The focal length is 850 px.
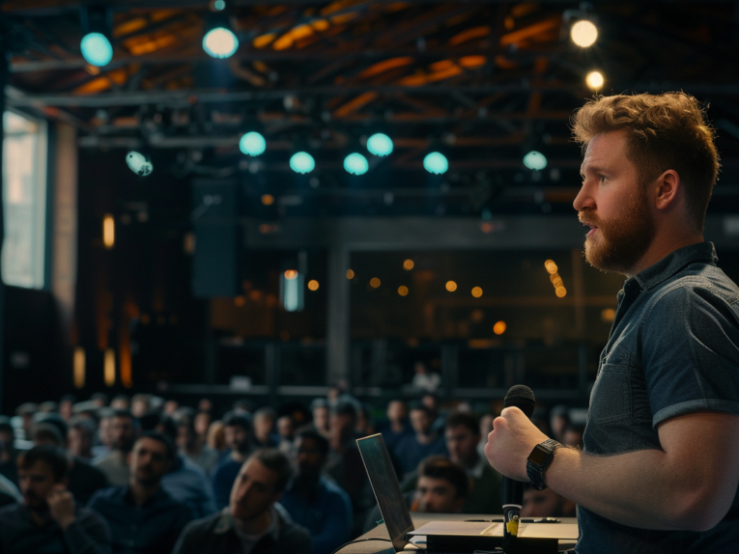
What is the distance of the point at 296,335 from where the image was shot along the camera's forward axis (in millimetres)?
17029

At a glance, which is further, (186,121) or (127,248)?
(127,248)

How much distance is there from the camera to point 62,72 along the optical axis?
1009 centimetres

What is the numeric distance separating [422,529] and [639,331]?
19.4 inches

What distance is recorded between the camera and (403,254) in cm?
1716

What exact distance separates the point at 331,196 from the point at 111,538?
437 inches

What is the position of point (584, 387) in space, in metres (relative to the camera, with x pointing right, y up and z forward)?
(3.06, -1.57, 12.03)

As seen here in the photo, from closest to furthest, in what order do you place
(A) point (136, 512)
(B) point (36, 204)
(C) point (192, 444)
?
(A) point (136, 512)
(C) point (192, 444)
(B) point (36, 204)

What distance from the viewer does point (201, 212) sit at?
11332 millimetres

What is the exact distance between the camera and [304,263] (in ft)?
50.0

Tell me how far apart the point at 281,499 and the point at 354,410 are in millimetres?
1572

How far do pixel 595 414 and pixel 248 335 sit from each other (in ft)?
52.8

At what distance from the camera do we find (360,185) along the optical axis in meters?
13.9

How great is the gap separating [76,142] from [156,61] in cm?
376

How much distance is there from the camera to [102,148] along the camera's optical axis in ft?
35.1

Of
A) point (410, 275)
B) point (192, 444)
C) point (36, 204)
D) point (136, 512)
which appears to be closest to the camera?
point (136, 512)

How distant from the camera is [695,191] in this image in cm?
109

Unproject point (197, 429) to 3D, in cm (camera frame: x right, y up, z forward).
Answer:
(-160, -142, 788)

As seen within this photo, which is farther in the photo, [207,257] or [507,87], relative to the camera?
[207,257]

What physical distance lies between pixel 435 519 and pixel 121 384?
11.4 meters

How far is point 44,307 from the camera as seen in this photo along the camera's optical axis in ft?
36.3

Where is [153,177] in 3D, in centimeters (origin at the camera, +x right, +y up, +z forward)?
(-338, 156, 1324)

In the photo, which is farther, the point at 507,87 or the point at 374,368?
the point at 374,368
